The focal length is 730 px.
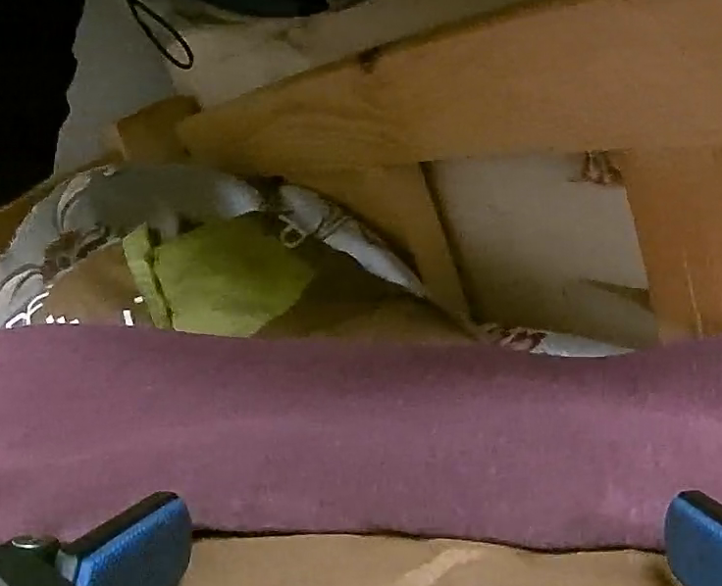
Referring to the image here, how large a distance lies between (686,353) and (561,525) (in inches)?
3.19

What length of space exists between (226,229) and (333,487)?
7.90 inches

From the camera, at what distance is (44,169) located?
373 millimetres

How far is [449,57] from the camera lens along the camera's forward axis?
272 mm

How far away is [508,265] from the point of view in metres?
0.344

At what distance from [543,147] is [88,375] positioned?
0.219m

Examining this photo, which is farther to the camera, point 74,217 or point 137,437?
point 74,217

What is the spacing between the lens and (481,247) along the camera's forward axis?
0.355 m

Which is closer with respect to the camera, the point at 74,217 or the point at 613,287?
the point at 613,287

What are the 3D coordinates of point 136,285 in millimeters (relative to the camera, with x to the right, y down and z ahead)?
(-111, -4, 351)

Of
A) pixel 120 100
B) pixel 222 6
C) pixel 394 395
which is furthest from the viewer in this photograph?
pixel 120 100

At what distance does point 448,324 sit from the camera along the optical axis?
0.286m

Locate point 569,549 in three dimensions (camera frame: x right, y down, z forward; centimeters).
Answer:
(5.4, 6.7, 17.8)

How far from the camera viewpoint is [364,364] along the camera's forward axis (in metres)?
0.277

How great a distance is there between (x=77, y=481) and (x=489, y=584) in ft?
0.577

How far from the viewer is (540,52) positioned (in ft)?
0.760

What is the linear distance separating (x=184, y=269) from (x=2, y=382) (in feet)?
0.366

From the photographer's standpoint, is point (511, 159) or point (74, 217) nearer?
point (511, 159)

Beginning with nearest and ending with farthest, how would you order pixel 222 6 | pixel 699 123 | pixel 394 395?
pixel 699 123 < pixel 394 395 < pixel 222 6

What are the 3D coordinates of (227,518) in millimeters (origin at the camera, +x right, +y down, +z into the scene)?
(-45, 75, 234)

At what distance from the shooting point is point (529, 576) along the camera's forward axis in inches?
6.42

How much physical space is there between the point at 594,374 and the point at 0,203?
0.327 m

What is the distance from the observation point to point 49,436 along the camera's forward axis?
301mm
